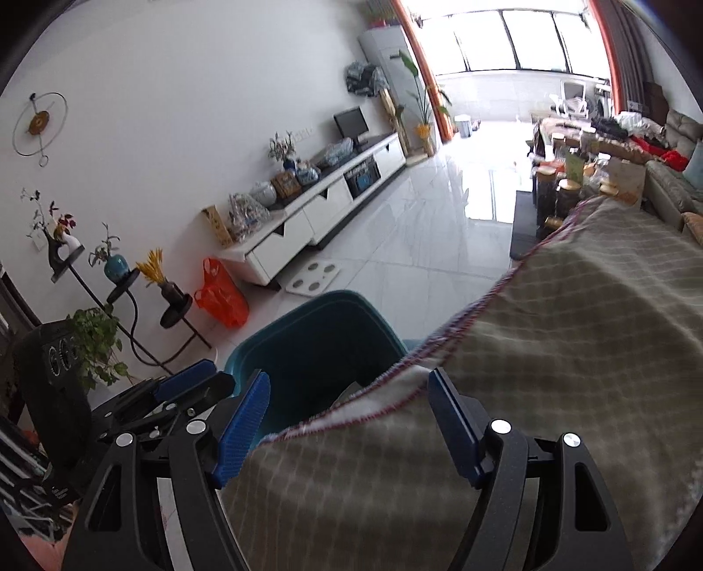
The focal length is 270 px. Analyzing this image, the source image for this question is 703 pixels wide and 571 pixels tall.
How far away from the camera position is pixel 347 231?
1939mm

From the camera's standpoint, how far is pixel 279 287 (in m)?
1.66

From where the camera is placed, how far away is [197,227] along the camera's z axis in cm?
143.4

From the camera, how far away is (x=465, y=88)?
2.94 metres

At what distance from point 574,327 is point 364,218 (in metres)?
1.99

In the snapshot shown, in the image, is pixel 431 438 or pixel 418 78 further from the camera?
pixel 418 78

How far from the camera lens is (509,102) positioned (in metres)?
2.73

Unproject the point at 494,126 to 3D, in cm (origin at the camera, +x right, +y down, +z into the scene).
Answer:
(232.2, -277.5, 309.4)

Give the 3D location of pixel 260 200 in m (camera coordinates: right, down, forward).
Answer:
(-0.571, -0.674, 1.626)

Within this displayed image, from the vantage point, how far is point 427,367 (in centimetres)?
15.3

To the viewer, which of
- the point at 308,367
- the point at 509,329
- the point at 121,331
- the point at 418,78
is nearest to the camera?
the point at 509,329

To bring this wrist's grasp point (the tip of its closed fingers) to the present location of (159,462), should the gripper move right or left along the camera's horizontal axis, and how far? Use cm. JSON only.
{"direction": "left", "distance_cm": 5.8}

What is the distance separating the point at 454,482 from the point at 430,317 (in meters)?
1.07

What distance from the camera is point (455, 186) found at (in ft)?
6.42

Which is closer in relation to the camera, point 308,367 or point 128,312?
point 308,367

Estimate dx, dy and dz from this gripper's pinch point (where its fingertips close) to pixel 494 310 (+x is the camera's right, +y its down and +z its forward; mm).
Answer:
(93, -32, 25)

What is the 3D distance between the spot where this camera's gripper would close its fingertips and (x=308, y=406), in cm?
31.7

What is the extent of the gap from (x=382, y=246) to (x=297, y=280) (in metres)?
0.57

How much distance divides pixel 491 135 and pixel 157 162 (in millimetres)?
3784

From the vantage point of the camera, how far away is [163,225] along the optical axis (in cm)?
126.8

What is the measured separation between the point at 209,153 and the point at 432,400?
1.86 meters

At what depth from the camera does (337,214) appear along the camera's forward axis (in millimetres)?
1882

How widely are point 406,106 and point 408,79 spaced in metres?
0.35

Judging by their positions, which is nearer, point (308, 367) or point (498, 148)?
point (308, 367)

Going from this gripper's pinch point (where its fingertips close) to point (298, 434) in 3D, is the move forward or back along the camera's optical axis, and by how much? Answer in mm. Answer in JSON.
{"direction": "forward", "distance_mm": 22}

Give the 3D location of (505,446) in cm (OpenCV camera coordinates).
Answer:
(4.5, 4.1, 5.9)

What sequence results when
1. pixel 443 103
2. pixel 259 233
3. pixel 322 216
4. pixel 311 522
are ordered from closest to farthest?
pixel 311 522 → pixel 259 233 → pixel 322 216 → pixel 443 103
